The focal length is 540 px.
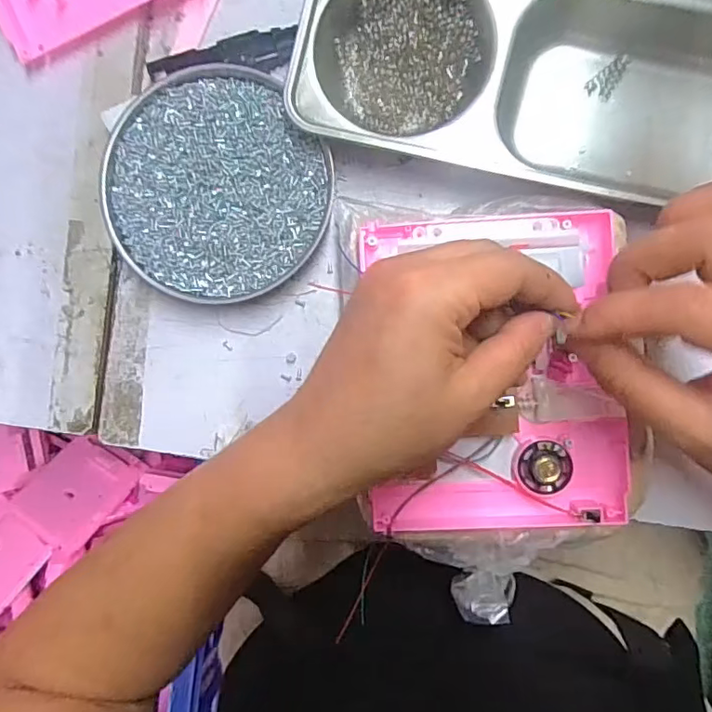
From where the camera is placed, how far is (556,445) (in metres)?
0.29

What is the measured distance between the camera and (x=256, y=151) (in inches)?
12.67

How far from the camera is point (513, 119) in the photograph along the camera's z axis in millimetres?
310

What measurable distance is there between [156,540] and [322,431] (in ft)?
0.32

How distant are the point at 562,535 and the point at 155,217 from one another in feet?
0.96

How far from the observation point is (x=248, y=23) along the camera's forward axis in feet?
1.08

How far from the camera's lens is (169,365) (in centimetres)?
34.4

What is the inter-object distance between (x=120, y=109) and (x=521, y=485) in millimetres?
320

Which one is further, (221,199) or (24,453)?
(24,453)

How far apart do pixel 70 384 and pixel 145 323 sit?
5.9cm

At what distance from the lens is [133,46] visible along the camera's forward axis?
0.34 meters

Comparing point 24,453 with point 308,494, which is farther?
point 24,453

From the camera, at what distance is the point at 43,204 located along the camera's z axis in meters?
0.34

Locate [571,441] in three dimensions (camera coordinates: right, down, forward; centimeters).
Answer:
(11.5, 4.5, 28.9)

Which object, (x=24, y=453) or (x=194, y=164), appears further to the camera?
(x=24, y=453)

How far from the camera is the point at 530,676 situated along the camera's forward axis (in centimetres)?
38.5

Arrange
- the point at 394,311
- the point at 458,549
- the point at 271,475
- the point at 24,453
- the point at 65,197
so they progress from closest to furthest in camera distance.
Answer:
the point at 394,311, the point at 271,475, the point at 458,549, the point at 65,197, the point at 24,453

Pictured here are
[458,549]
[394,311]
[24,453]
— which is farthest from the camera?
[24,453]

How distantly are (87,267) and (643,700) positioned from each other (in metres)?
0.46

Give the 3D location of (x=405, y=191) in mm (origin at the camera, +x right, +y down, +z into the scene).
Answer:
(30, -100, 329)

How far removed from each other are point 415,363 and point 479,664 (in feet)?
1.01

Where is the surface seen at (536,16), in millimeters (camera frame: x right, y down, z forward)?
(100, -187, 295)

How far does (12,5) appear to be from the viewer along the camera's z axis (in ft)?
1.08
